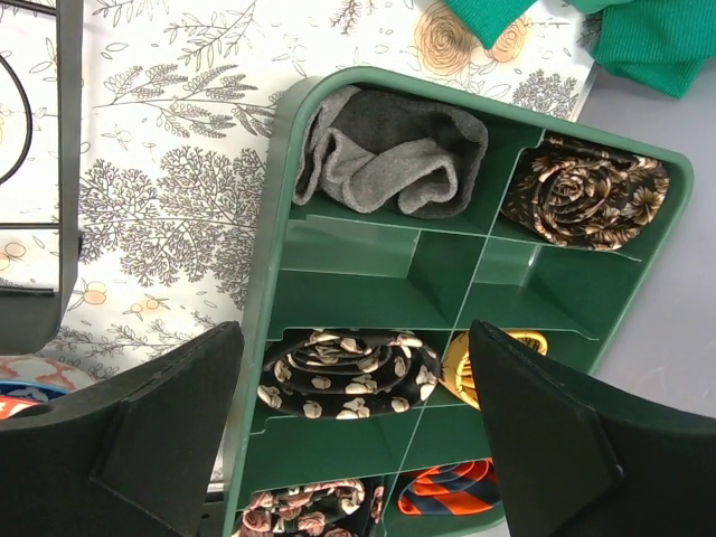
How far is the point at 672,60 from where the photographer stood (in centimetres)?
23.7

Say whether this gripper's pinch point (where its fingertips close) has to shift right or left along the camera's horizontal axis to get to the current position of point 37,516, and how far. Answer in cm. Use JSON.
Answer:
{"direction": "left", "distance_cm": 4.3}

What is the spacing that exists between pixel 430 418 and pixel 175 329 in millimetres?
206

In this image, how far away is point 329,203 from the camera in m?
0.214

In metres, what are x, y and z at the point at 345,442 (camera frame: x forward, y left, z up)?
(0.314, 0.010, -0.121)

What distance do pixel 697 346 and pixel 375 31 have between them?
25.7cm

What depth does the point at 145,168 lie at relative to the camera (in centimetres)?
22.6

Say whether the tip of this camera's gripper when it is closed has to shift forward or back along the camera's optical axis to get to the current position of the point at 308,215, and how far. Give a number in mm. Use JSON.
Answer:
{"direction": "forward", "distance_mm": 44}

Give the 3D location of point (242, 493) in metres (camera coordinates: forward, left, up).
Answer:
(0.259, 0.069, -0.131)

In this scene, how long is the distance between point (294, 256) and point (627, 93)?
0.848 feet

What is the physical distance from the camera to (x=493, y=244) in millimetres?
326

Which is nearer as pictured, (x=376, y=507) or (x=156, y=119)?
(x=156, y=119)

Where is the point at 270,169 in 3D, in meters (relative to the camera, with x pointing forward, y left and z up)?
(0.221, 0.044, 0.052)

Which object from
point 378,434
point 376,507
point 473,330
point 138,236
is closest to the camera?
point 473,330

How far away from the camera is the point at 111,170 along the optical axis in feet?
0.723

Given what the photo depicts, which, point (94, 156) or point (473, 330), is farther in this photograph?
point (94, 156)

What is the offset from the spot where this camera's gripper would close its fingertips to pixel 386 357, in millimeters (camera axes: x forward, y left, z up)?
(128, -19, -34)

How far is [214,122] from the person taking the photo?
0.743 ft

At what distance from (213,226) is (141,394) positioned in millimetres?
180

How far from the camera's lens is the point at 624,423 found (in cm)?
6.2

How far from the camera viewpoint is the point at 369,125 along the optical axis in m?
0.206

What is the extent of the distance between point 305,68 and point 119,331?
18.6 centimetres

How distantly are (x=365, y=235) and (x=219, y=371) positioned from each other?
17.6 cm

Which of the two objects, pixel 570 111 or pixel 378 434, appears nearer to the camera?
pixel 570 111

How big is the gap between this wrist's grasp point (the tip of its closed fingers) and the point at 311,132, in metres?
0.082

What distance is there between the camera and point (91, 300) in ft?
0.811

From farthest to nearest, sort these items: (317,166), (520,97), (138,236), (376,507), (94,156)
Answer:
1. (376,507)
2. (520,97)
3. (138,236)
4. (94,156)
5. (317,166)
